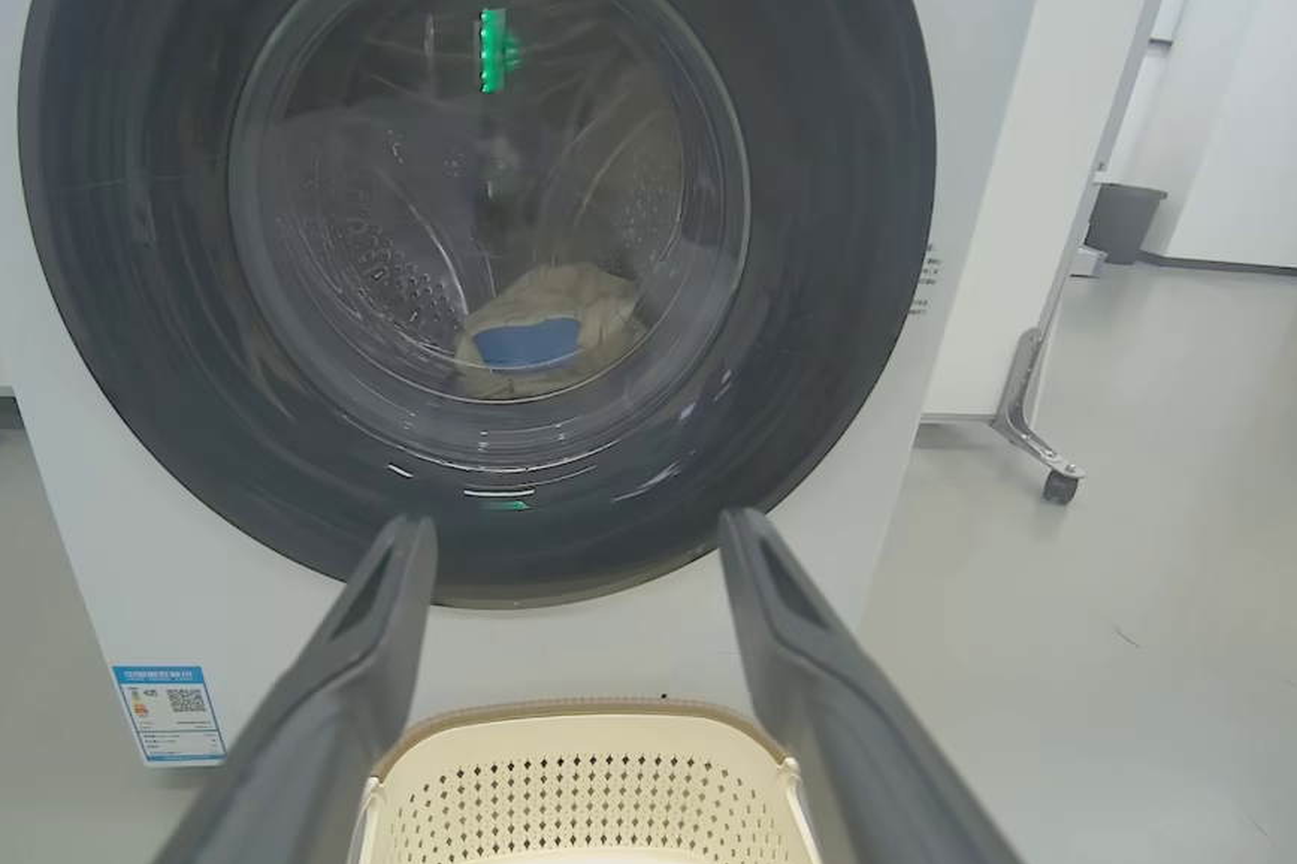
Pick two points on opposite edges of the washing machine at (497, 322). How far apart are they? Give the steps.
Actual span ≈ 56.6 cm
Endpoints: (0, 322), (943, 322)
Apparent span = 943 - 0 = 943 px
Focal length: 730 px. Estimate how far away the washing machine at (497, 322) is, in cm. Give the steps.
Depth = focal length * actual span / apparent span = 730 * 56.6 / 943 = 43.8 cm
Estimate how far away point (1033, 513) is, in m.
1.096
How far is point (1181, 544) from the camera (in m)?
1.040
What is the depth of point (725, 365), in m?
0.445
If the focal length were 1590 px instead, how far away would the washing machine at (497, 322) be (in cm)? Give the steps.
Depth = focal length * actual span / apparent span = 1590 * 56.6 / 943 = 95.4 cm
